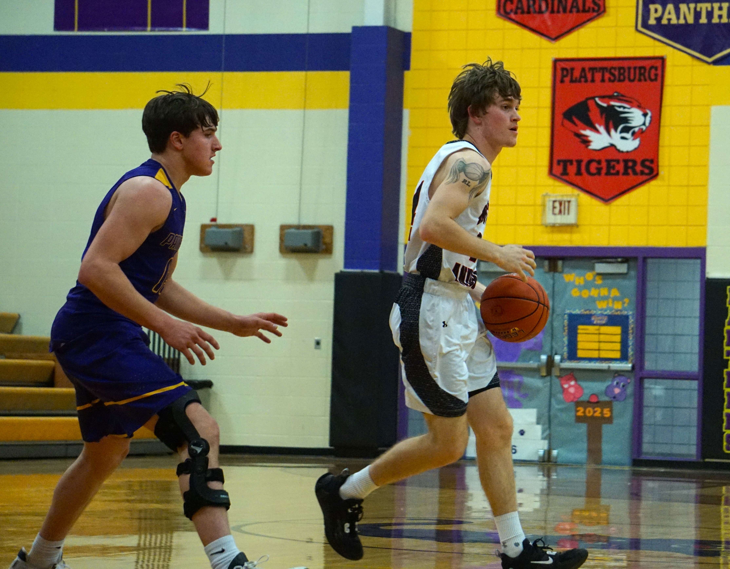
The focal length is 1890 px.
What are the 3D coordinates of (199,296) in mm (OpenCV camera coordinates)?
(-1897, 143, 21625)

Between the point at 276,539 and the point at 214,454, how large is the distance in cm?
308

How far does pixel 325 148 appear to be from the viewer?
2119 centimetres

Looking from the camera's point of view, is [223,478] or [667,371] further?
[667,371]

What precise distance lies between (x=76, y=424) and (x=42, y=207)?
502 centimetres

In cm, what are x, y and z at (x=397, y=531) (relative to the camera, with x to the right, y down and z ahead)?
(16, 120, 919)

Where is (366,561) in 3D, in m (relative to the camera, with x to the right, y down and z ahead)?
(0.01, 1.08, 7.39)

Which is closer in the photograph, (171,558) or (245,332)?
(245,332)

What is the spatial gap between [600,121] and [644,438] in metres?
3.45

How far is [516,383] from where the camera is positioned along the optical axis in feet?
66.5

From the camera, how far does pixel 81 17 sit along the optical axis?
22406mm

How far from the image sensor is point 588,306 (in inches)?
792

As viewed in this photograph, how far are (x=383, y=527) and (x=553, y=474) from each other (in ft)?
26.4

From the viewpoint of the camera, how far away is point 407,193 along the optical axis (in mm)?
21062

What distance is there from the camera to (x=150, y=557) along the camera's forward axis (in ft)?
23.9

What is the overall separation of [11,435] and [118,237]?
11950 millimetres

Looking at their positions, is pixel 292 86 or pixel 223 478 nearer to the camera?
pixel 223 478

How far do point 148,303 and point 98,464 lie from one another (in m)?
0.80

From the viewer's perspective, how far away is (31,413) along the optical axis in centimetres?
1795

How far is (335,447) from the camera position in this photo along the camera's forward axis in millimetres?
20531

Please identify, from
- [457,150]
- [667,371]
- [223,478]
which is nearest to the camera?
[223,478]

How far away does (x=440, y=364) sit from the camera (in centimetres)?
661

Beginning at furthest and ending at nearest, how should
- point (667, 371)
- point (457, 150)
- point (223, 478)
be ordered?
point (667, 371), point (457, 150), point (223, 478)
